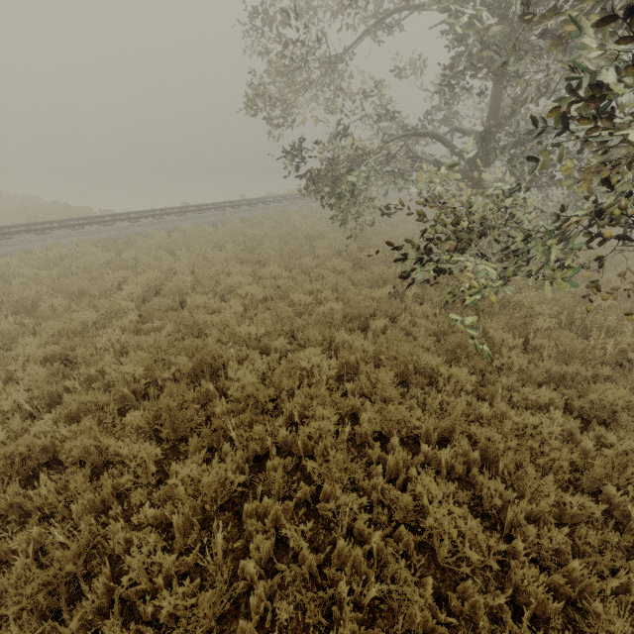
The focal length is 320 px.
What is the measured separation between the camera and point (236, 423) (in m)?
4.33

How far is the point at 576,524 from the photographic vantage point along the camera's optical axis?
3.60 meters

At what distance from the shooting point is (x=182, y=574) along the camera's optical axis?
3143 millimetres

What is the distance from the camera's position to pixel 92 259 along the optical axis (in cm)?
1039

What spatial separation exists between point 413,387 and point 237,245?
978cm

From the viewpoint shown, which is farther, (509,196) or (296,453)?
(509,196)

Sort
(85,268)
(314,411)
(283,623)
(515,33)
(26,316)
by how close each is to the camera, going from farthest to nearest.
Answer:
(85,268) → (26,316) → (515,33) → (314,411) → (283,623)

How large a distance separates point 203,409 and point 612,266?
13978 mm

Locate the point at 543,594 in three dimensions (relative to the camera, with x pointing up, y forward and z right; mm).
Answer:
(-2393, 2730, 1950)

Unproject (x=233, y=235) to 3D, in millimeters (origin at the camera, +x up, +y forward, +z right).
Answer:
(3559, 13805, -3645)

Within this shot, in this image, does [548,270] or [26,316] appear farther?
[548,270]

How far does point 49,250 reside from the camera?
1208cm

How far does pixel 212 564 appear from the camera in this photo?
312cm

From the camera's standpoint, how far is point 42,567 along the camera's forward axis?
10.5ft

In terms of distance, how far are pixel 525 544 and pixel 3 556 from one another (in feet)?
17.3

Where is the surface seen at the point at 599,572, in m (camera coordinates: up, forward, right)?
(-2.38, 2.96, 2.64)

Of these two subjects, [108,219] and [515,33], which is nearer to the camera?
[515,33]

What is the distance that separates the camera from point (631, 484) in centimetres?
391

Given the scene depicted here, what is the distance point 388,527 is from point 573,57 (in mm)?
5096

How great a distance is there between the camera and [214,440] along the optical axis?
4.32 m

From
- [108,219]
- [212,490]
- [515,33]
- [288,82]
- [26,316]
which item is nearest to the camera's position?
[212,490]

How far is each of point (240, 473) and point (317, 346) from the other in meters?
2.57
